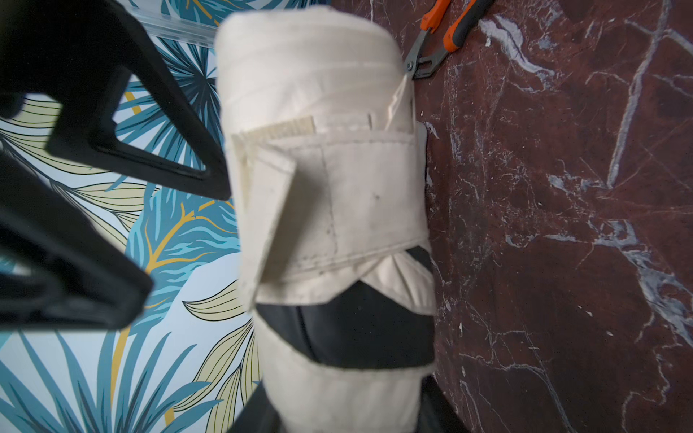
Question: Is it the case that the point at (583,255) is closer to the camera than the point at (199,65)? Yes or no?
Answer: yes

Question: Range to the point at (173,412)? No need to be exact.
Answer: 51 centimeters

Question: Depth reading at the point at (81,149)? No need to be exact.
Answer: 11 centimeters

Question: How much farther than the point at (268,380) is the point at (149,397) from the camera? No need to be exact.
Answer: 44 centimeters

Question: I want to know how far the point at (171,167) is from the camera. No need to be exact.
Answer: 12 centimeters

Question: I'd like to know the distance between the point at (583,255) and the point at (81,149). No need to be exact.
Answer: 33 centimeters

